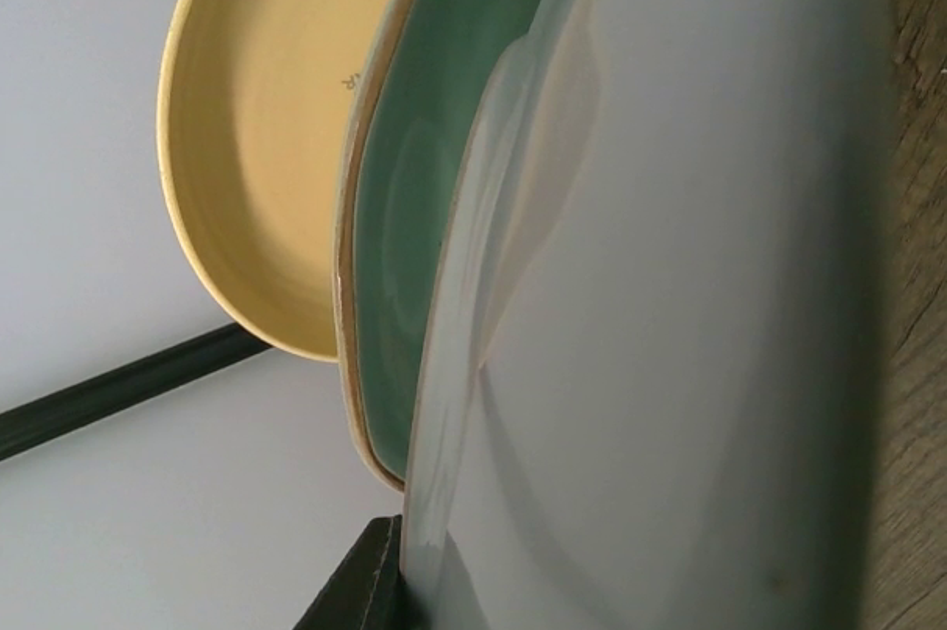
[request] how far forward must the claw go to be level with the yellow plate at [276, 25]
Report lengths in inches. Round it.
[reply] 6 in.
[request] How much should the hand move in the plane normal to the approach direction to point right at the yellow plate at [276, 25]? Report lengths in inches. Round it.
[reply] 2 in to the left, 3 in up.
